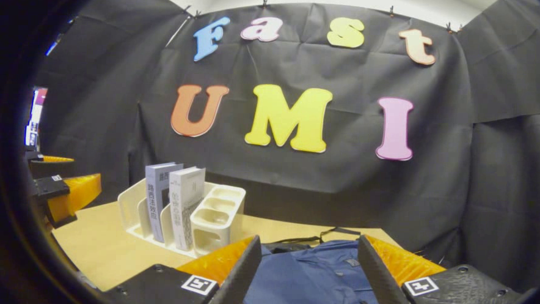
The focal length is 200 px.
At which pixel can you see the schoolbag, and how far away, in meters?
(311, 287), 0.309 meters

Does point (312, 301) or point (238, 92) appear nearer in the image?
point (312, 301)

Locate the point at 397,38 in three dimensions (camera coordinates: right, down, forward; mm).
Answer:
(631, -718, 750)

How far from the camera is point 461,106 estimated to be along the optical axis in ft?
1.866

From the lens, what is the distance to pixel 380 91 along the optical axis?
75.9 centimetres

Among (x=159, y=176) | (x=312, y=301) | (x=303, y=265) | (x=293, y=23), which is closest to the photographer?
(x=312, y=301)

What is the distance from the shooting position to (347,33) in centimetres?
83.9

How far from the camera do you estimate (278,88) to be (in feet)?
2.870

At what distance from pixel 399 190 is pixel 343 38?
0.899 meters

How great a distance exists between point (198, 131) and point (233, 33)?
2.228 feet

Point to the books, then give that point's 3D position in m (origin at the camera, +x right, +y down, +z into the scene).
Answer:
(176, 204), at (-0.226, 0.132, 0.421)

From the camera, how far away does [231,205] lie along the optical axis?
54.5 cm

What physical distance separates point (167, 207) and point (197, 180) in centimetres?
13.2

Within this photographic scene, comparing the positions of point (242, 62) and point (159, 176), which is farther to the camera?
point (242, 62)

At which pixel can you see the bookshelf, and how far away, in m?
[218,215], 0.492 m

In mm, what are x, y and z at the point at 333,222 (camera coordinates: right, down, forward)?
(265, 343, 775)

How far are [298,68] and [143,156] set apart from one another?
39.17 inches

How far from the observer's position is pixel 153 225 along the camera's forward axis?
0.441 metres

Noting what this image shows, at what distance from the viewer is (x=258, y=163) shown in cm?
85.4

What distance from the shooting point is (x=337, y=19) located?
2.818ft
